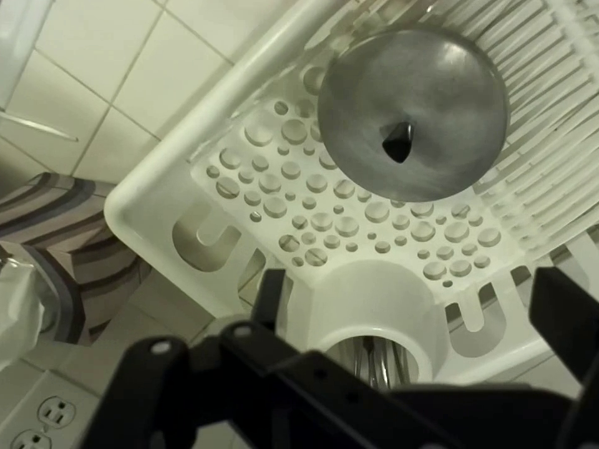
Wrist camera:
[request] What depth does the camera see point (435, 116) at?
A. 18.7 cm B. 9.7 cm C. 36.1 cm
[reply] C
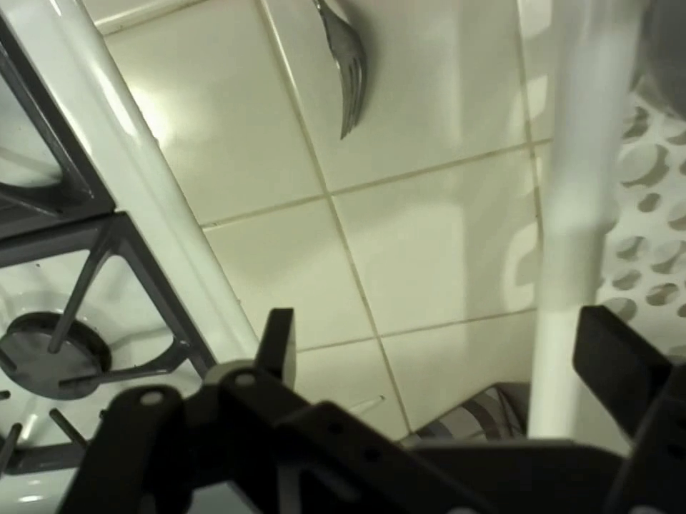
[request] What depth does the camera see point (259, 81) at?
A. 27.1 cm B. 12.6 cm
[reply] A
